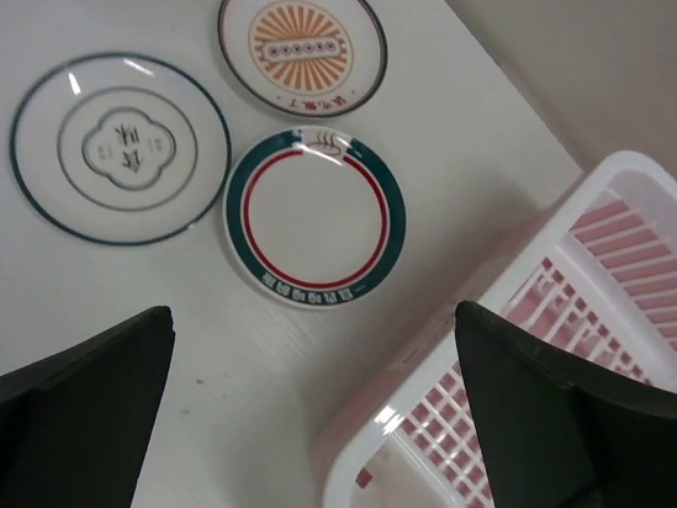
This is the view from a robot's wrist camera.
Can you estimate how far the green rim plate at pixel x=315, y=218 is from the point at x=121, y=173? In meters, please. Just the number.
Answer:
0.179
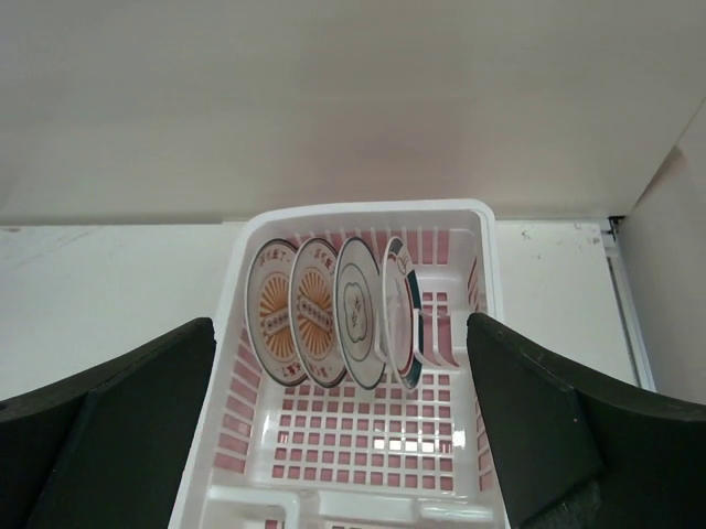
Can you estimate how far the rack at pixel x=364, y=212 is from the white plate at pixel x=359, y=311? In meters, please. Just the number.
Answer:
0.123
